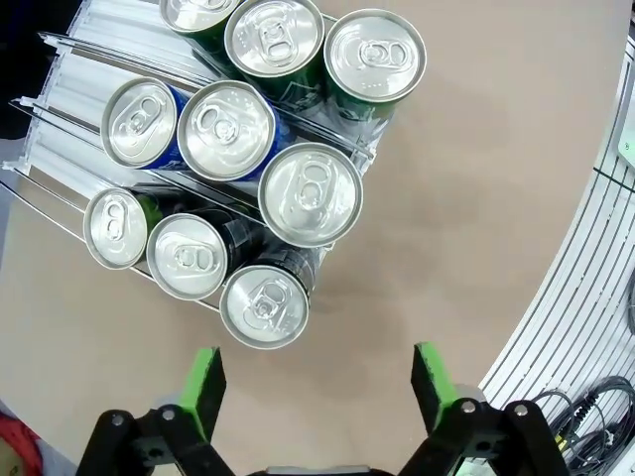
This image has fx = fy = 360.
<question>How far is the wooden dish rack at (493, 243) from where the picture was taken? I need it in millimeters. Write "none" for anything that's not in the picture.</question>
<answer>none</answer>
<question>Find the depth of pixel (487, 32). I need it in millimeters.</question>
<answer>282 millimeters.</answer>
<question>Do you have the rack in sight?</question>
<answer>Yes.</answer>
